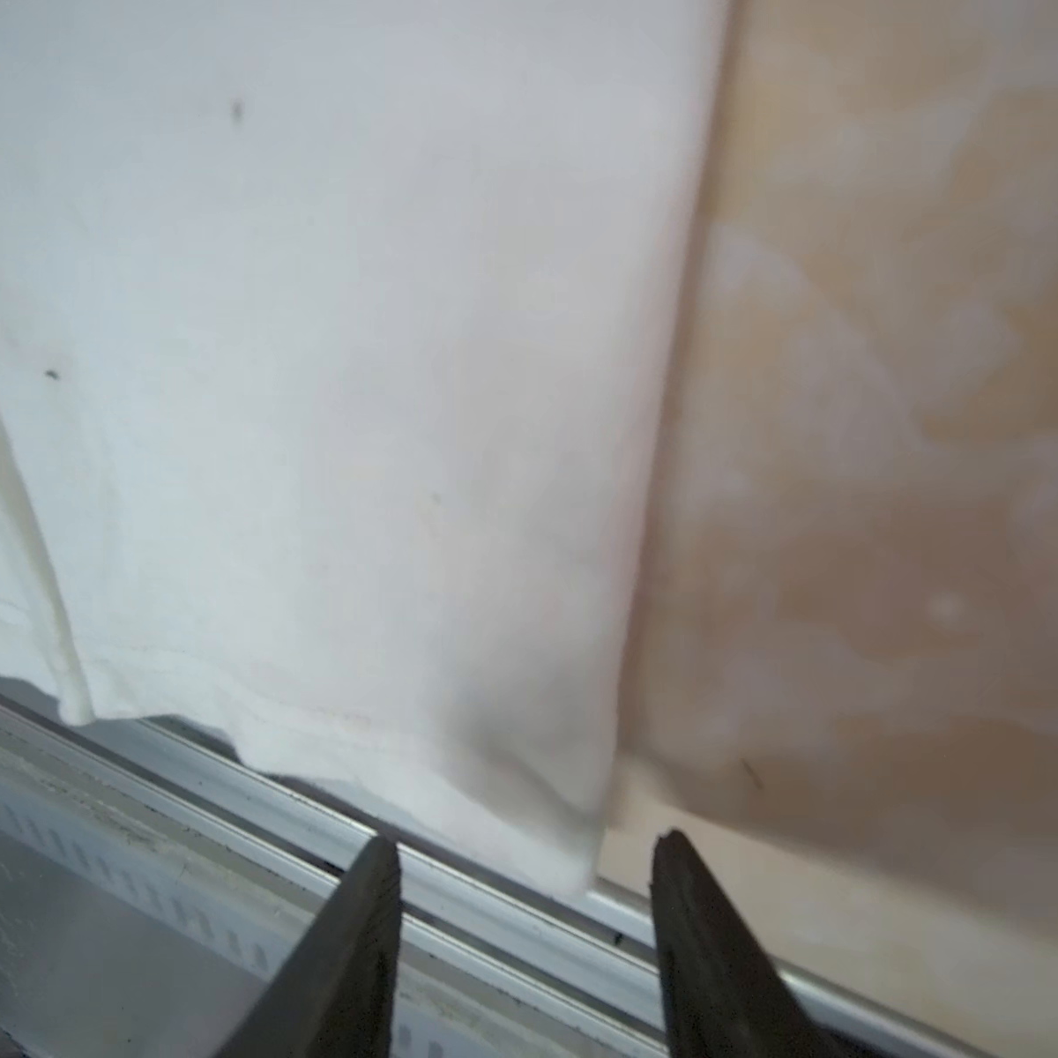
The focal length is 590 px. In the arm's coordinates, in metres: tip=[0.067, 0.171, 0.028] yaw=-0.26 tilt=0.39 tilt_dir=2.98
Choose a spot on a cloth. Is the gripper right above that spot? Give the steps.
Cloth: at (176, 317)
Going straight down, the gripper lands at: (546, 787)
Error right in the image ~ -0.055 m
Error up in the image ~ 0.074 m
Image right, in the arm's axes = (cos(yaw), sin(yaw)) = (cos(-0.26), sin(-0.26)) = (0.966, -0.257)
Image up, in the arm's axes = (-sin(yaw), cos(yaw)) = (0.257, 0.966)
Move = error right * image right + error up * image up = -0.055 * (0.966, -0.257) + 0.074 * (0.257, 0.966) = (-0.034, 0.086) m
Goal = tip + move = (0.067, 0.171) + (-0.034, 0.086) = (0.033, 0.257) m
Distance to move = sqrt((-0.034)**2 + 0.086**2) = 0.092 m
Lined up (within 0.02 m)? 0.092 >= 0.02, so no
